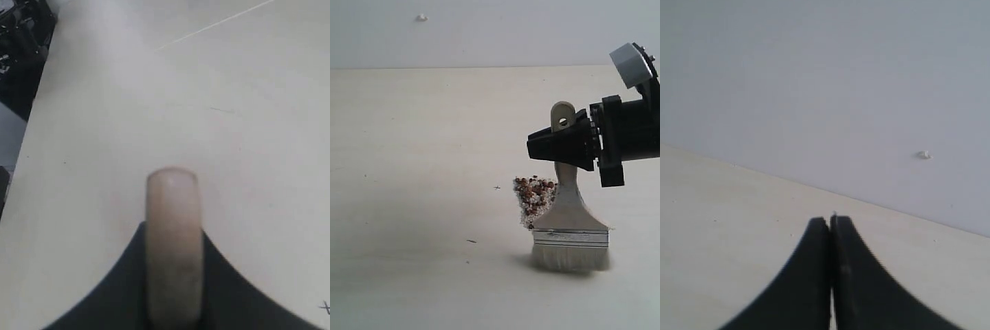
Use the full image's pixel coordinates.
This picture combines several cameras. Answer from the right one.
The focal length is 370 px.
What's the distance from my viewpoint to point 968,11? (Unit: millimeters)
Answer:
490 mm from the camera.
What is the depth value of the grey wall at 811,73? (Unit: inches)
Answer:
The camera is 22.5 in from the grey wall at 811,73.
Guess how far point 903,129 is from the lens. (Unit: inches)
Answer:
Maybe 23.4 in.
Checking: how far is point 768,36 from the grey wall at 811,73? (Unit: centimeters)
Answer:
Around 8.5 cm, point to point.
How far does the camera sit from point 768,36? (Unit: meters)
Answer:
That's 0.554 m.
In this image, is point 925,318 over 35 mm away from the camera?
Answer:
Yes
